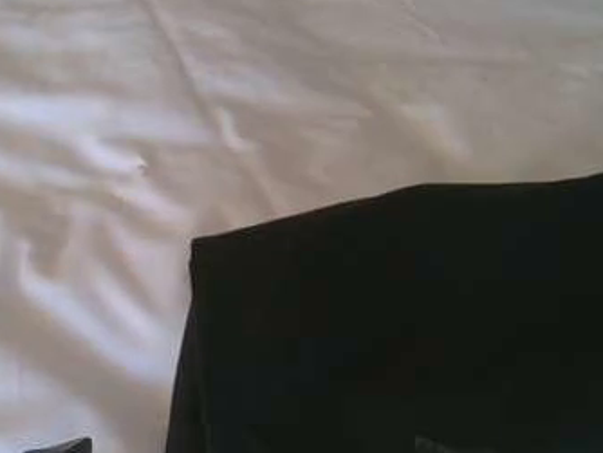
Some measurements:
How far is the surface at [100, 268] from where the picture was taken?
14.2 inches

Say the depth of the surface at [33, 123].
19.5 inches

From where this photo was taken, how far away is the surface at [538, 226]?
13.3 inches

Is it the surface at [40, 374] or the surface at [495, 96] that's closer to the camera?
the surface at [40, 374]

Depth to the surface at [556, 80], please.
18.3 inches

